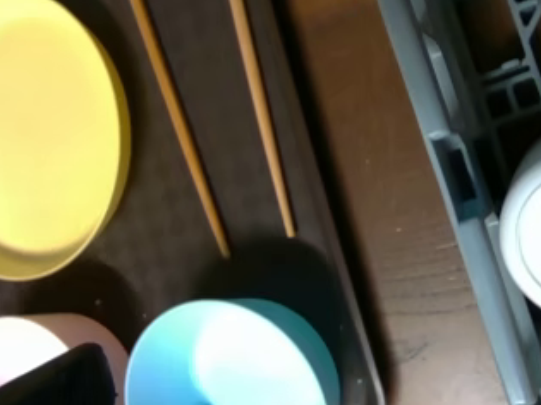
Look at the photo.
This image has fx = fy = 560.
(1) What's the front-to-back distance from the point at 478,211 to the point at 11,278, relative to the camera (centimetres)? Round it. Answer in a sentence.
Solution: The range offset of the point at 11,278 beyond the point at 478,211 is 22 cm.
(2) What's the 3D distance the point at 90,242 to the point at 382,175 (centimetres)? Round it. Answer in a sentence.
Solution: The 3D distance between the point at 90,242 and the point at 382,175 comes to 19 cm.
(3) farther from camera: the point at 217,266 than the point at 382,175? Yes or no?
Solution: Yes.
